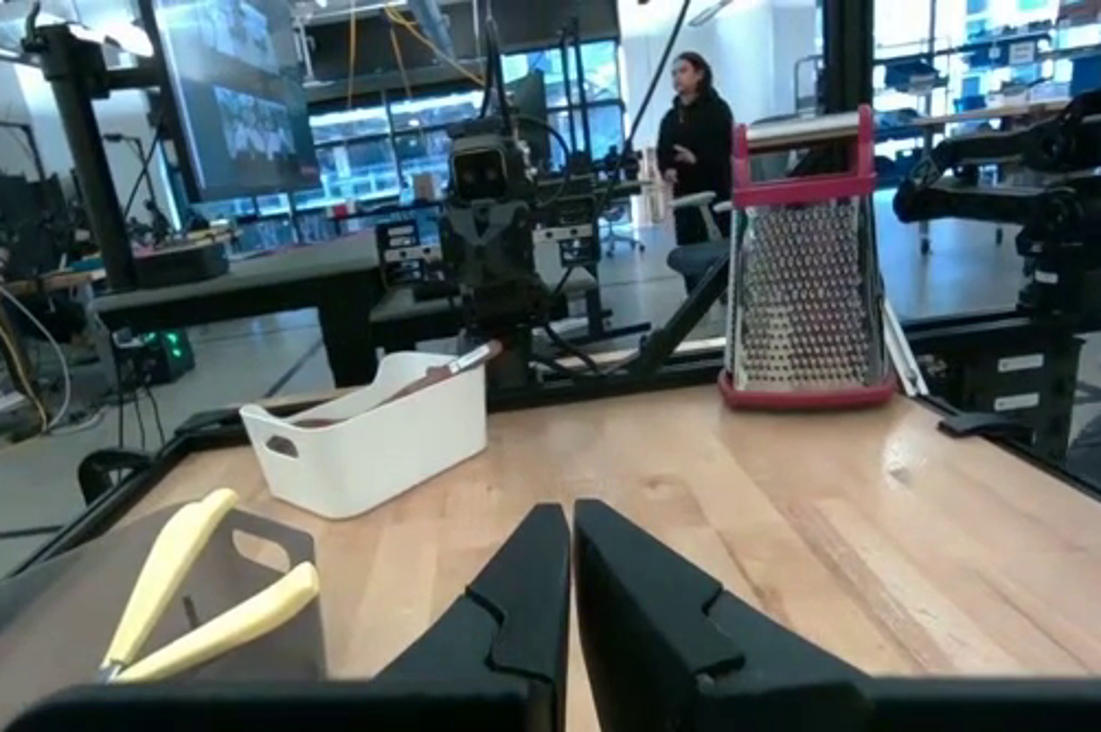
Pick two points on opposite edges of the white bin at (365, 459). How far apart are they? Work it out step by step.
Actual span ≈ 20.2 cm
Edge pixels: (264, 473), (483, 395)
Span in the image = √((483 − 264)² + (473 − 395)²) = 232 px
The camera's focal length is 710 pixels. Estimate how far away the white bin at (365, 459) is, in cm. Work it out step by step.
Depth = focal length × actual span ÷ span in the image = 710 × 20.2 ÷ 232 = 61.8 cm
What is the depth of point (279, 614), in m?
0.321
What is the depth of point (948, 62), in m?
3.949
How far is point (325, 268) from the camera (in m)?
1.096
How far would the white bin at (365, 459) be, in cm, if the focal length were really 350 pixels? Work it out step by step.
Depth = focal length × actual span ÷ span in the image = 350 × 20.2 ÷ 232 = 30.5 cm
